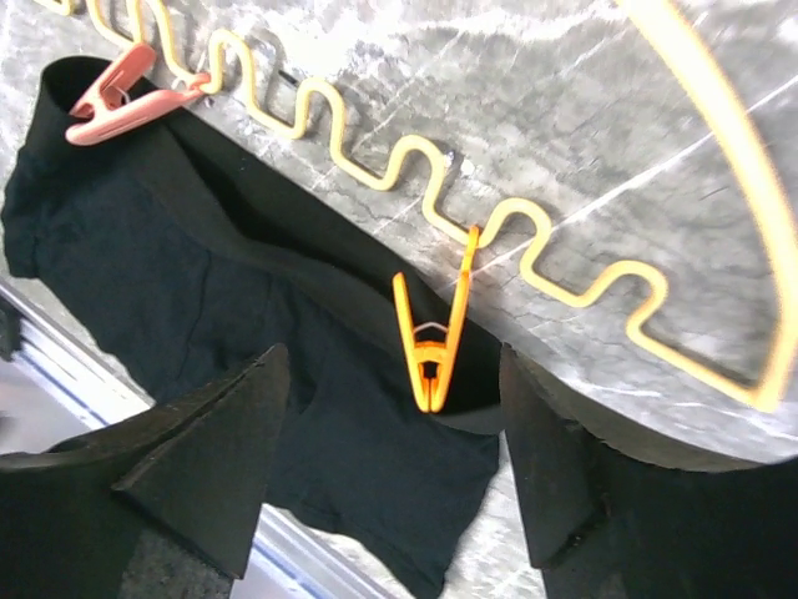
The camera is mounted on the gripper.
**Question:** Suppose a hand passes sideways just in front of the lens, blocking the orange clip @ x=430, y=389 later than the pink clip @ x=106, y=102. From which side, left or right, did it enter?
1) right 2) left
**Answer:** 2

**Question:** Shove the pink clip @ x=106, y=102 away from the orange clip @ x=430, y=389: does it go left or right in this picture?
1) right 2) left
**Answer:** 2

